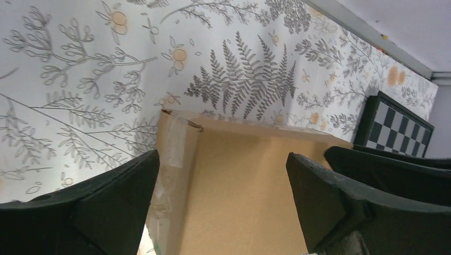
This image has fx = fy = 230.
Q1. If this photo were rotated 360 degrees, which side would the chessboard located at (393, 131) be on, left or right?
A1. Right

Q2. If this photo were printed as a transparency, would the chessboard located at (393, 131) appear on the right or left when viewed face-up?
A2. Right

